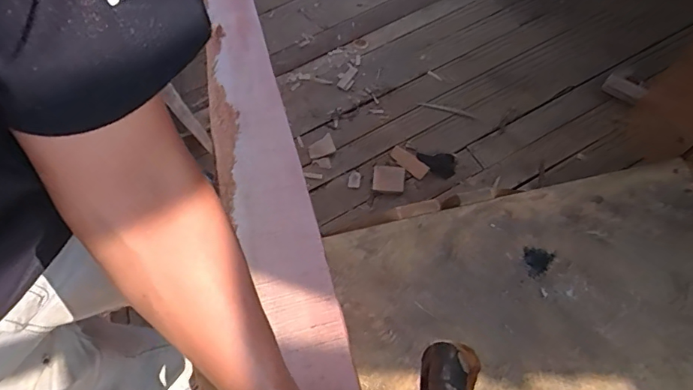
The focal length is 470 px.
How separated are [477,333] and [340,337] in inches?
6.90

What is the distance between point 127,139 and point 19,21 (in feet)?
0.23

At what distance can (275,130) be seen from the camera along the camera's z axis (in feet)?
2.30

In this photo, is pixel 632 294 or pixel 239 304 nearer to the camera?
pixel 239 304

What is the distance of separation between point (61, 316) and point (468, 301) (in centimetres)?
43.2

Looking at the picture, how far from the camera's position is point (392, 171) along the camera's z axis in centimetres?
130.3

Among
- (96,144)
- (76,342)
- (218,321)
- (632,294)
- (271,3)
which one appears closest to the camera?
(96,144)

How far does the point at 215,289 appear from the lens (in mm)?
297

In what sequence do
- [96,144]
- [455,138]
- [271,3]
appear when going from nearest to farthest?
[96,144] < [455,138] < [271,3]

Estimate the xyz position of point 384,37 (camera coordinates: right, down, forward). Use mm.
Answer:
(123, -508, 1504)

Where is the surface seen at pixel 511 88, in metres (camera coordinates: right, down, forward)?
(0.499, -0.323, 1.413)

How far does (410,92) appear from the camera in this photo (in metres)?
1.43

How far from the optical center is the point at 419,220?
0.57m

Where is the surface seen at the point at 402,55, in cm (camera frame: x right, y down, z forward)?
(17.9, -44.4, 148.1)

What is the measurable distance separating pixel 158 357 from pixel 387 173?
29.02 inches

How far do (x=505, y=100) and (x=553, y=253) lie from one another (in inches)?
36.28

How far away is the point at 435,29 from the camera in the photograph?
151.8cm

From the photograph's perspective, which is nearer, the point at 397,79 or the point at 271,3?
the point at 397,79

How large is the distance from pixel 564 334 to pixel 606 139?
103.3 cm

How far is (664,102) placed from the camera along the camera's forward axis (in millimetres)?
1309

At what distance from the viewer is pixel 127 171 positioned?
0.820ft

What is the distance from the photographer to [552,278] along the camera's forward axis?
55.0cm

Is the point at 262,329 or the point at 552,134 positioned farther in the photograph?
the point at 552,134
